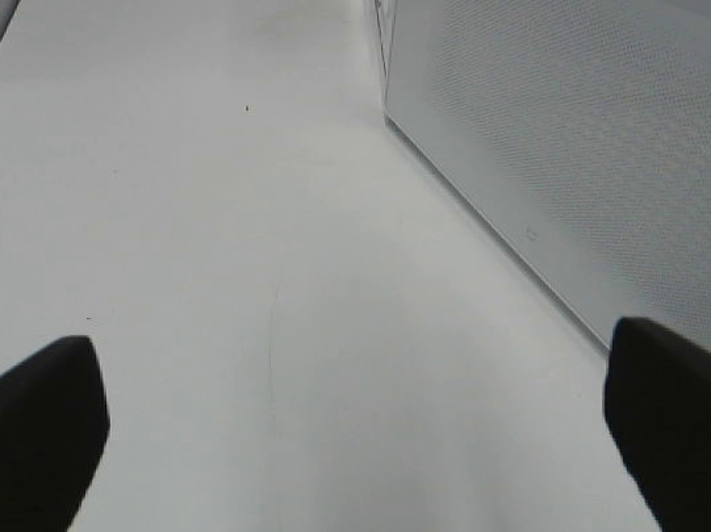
The spot at pixel (471,414) appears at a camera distance of 38.0 cm.
The spot at pixel (149,376) has a depth from the camera of 38.7 cm.
The straight-line distance between the spot at pixel (471,414) and the spot at pixel (369,516) is 8.4 cm.
The estimated depth of the spot at pixel (620,315) from the camera is 37.5 cm.
Looking through the camera, the spot at pixel (665,512) is about 10.7 cm away.
Measured from the camera, the spot at pixel (656,368) is 10.6 cm away.
The 3D distance between the spot at pixel (656,368) and the spot at pixel (620,315) comes to 28.8 cm.
